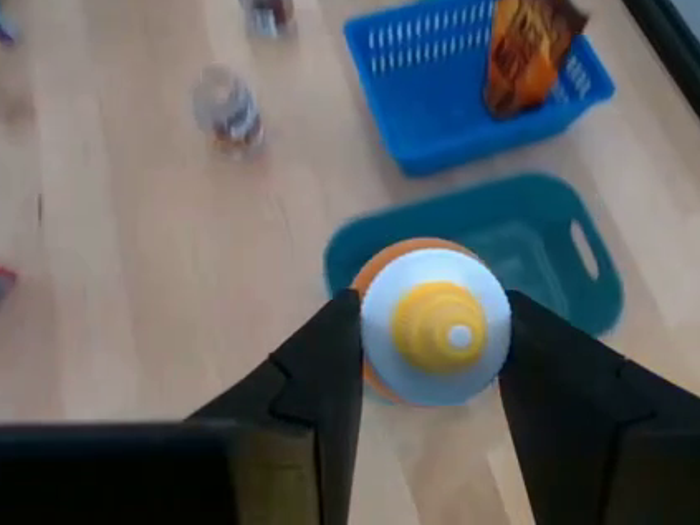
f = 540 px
If you widened the canvas to add room next to the orange-brown packet at <538, 20> on the side away from the small bottle at <225, 105>, which edge would you extend, right or left?
right
If a plate must go to the right of both the small bottle at <225, 105> and the orange-brown packet at <538, 20> in the image, which one must it go beside, the small bottle at <225, 105> or the orange-brown packet at <538, 20>?
the orange-brown packet
Which side of the image centre is crowded by the teal basket at <515, 217>, left or right?
right
If this photo were rotated 360 degrees, which side would the teal basket at <515, 217> be on, right or left?
right
